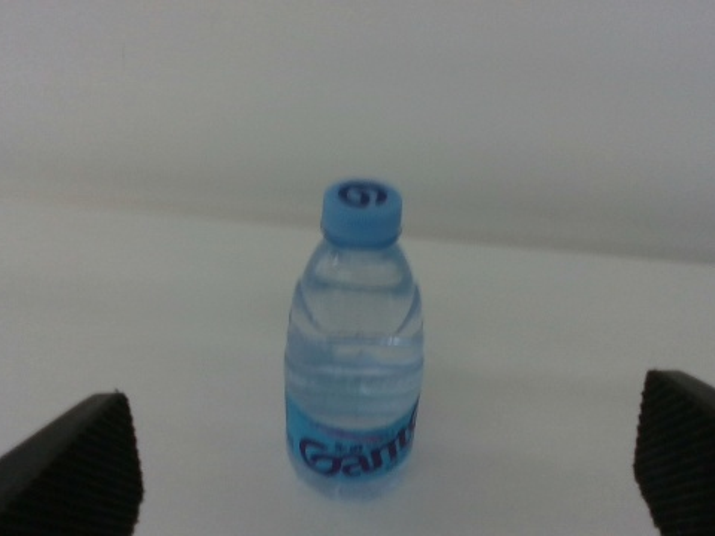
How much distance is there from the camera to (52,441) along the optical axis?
100 millimetres

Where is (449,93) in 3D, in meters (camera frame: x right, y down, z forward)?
(0.072, -0.138, 0.531)

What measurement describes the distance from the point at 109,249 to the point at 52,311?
73 millimetres

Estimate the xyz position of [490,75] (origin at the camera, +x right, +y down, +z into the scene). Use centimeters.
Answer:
(10.3, -14.9, 52.0)

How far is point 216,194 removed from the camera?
604 mm

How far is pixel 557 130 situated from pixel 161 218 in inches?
12.62

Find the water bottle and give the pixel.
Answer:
[356, 338]

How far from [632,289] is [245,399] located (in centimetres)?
29.7

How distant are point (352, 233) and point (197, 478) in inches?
6.77

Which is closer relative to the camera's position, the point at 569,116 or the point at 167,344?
the point at 167,344

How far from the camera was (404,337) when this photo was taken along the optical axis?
10.88 inches

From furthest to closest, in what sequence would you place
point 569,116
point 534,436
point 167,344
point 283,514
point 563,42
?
point 569,116 → point 563,42 → point 167,344 → point 534,436 → point 283,514

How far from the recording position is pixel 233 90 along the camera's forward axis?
21.51 inches

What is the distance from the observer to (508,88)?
0.525 metres

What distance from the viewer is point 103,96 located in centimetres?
55.7

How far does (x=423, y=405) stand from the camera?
389 mm

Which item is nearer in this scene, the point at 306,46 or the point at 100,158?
the point at 306,46

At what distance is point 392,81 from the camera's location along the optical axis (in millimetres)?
529
